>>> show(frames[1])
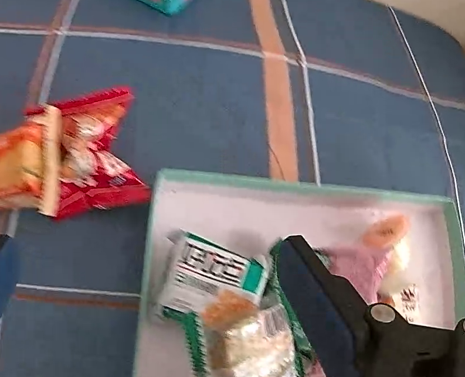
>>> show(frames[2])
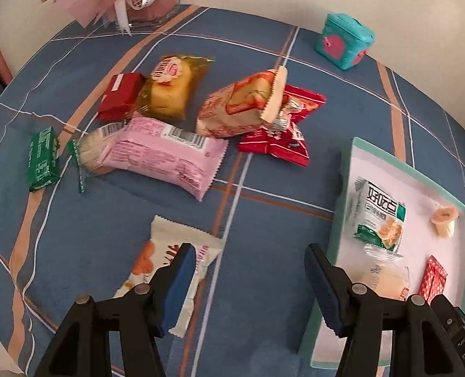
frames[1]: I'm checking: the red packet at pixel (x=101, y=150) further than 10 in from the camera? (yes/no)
No.
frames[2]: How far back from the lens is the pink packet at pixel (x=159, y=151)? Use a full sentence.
Seen from the camera, the pink packet at pixel (x=159, y=151) lies at a depth of 6.4 in.
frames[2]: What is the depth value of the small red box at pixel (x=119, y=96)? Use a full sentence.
The small red box at pixel (x=119, y=96) sits 7.9 in from the camera.
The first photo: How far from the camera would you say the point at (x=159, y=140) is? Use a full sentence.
The camera sees the point at (x=159, y=140) at a depth of 10.6 in.
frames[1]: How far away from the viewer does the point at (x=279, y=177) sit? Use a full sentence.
The distance between the camera and the point at (x=279, y=177) comes out to 11.5 in.
